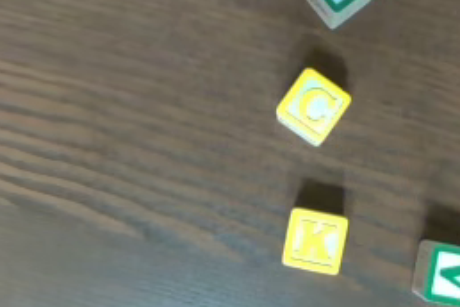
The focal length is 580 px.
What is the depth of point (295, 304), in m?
0.332
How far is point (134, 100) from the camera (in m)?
0.335
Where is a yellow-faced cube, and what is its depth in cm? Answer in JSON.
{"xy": [314, 104], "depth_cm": 30.4}
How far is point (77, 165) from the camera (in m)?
0.333
